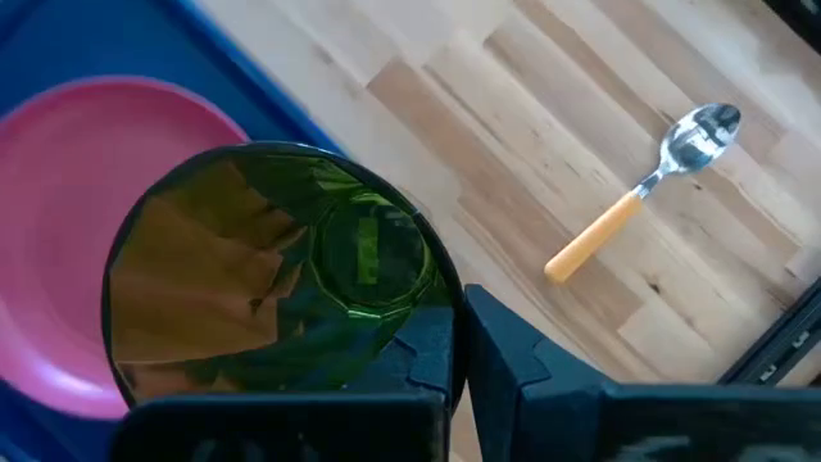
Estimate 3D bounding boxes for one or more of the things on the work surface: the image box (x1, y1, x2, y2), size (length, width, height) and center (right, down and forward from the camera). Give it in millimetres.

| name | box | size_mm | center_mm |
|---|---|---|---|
| spoon with orange handle | [544, 104, 740, 284] | [195, 40, 17] | [182, -31, 329] |

